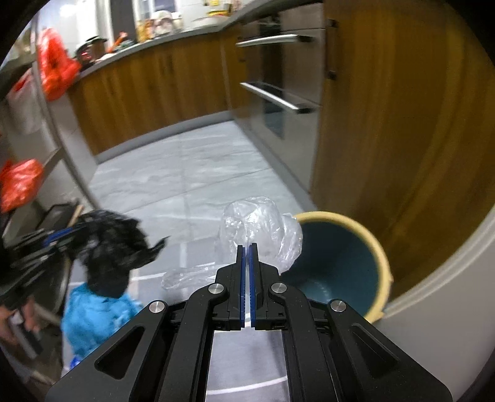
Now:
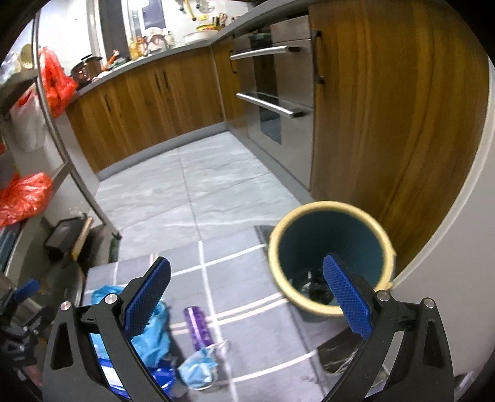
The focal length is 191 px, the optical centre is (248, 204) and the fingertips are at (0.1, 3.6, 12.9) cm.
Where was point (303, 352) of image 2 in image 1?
[277, 376]
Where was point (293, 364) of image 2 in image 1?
[265, 386]
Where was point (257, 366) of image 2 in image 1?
[229, 383]
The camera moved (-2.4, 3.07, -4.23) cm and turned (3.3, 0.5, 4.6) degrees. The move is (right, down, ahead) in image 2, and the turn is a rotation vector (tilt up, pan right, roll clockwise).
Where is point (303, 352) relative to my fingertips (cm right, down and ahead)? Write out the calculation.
In image 1: (277, 376)
Lens distortion: too large to triangulate
Depth by eye ≈ 22.7 cm
Right of the camera ≈ 8.9 cm
Down from the camera ≈ 23.8 cm
From the fingertips = (right, down, depth) - fingertips = (8.9, 23.8, 22.7) - (0.1, 3.6, 12.9) = (8.8, 20.2, 9.8) cm
If I closed now, would that point be between the fingertips? no
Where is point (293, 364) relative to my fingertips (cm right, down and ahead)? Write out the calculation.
In image 1: (265, 386)
Lens distortion: too large to triangulate
Depth by eye ≈ 21.5 cm
Right of the camera ≈ 7.1 cm
Down from the camera ≈ 25.3 cm
From the fingertips = (right, down, depth) - fingertips = (7.1, 25.3, 21.5) - (0.1, 3.6, 12.9) = (7.0, 21.7, 8.6) cm
If I closed now, would that point be between the fingertips? no
